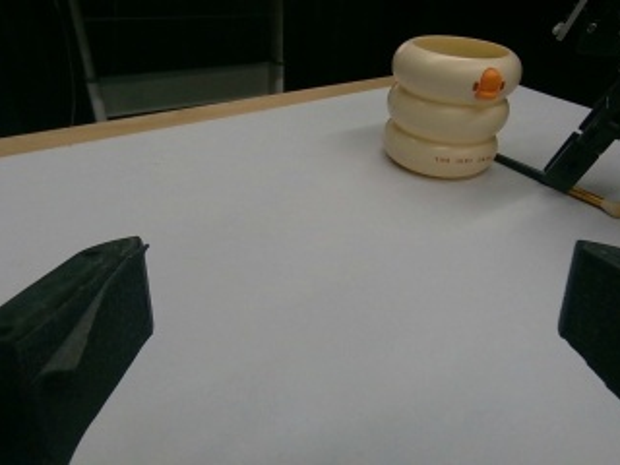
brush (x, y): x=582, y=194
